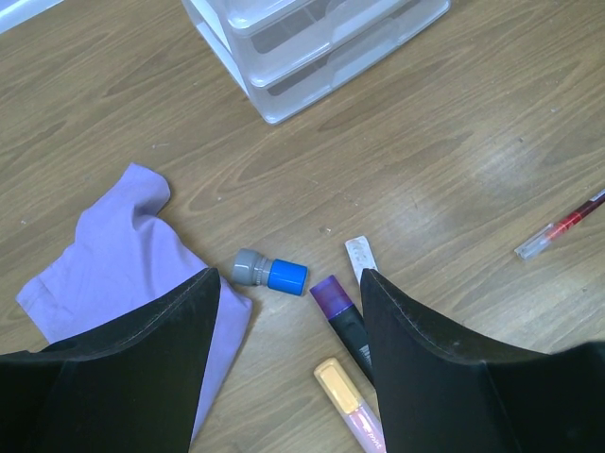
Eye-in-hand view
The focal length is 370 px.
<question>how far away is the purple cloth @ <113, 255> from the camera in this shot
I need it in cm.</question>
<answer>32.5 cm</answer>
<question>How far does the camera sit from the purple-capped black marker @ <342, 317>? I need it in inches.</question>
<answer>12.7 in</answer>
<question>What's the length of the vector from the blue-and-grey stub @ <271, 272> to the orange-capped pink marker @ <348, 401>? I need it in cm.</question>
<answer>12.6 cm</answer>
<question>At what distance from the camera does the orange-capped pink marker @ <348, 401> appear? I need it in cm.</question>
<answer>30.8 cm</answer>
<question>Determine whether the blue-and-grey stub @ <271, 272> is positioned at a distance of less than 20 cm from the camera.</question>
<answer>no</answer>
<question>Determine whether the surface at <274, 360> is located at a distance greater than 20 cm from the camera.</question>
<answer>yes</answer>
